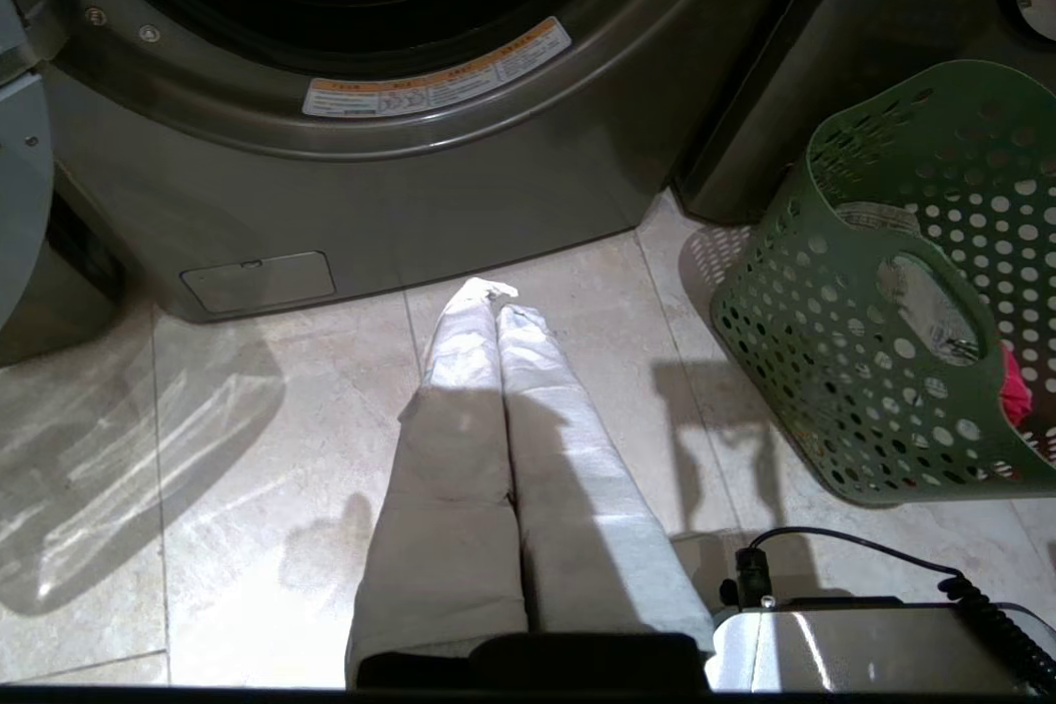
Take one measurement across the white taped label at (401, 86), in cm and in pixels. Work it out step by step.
Physical size ≈ 24.0 cm
Edge pixels: (304, 112), (571, 42)
Size in the image = √((571 − 304)² + (112 − 42)²) = 276 px
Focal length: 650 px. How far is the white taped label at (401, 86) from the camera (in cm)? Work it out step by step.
Depth = focal length × physical size ÷ size in the image = 650 × 24.0 ÷ 276 = 56.5 cm
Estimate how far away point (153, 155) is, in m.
0.53
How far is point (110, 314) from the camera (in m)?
0.81
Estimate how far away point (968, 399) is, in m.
0.51
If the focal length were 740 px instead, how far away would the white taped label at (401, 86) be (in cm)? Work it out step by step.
Depth = focal length × physical size ÷ size in the image = 740 × 24.0 ÷ 276 = 64.3 cm
